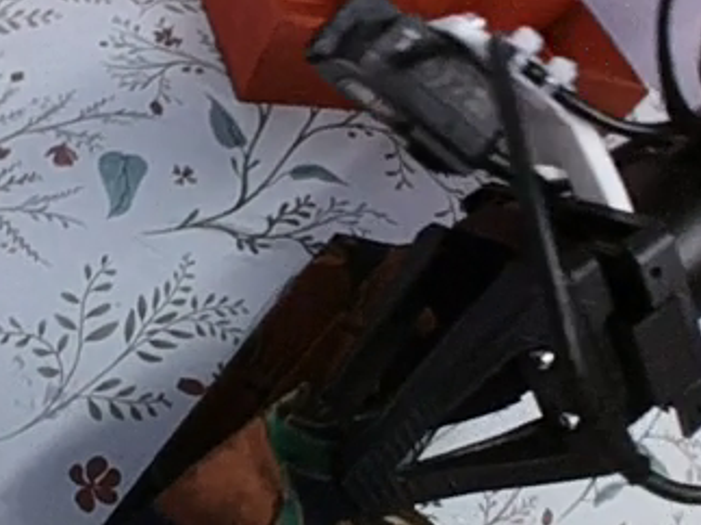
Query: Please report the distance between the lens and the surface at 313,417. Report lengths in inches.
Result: 8 in
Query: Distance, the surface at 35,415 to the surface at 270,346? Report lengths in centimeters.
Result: 8 cm
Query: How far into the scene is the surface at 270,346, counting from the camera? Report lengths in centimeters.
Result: 25 cm
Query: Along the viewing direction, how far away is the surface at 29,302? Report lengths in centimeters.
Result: 23 cm
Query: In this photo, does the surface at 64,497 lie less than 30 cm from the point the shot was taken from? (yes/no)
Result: yes
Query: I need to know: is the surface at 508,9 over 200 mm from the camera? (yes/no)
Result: yes
